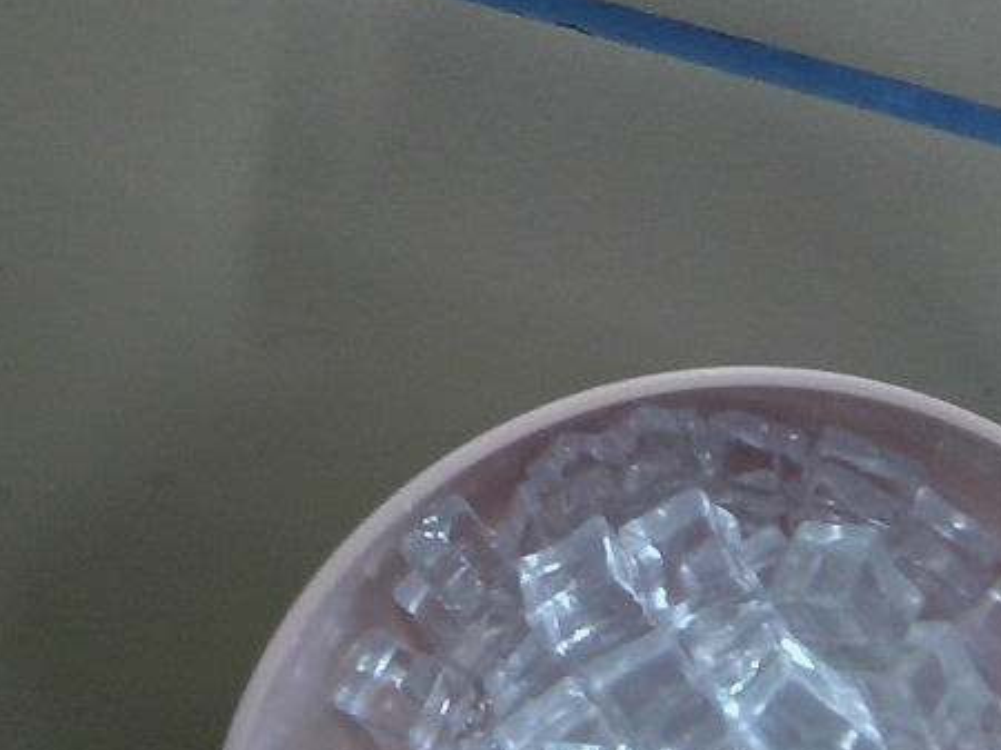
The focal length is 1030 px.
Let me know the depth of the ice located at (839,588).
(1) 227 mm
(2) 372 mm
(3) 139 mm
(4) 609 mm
(1) 227 mm

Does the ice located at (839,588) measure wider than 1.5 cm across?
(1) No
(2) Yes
(2) Yes

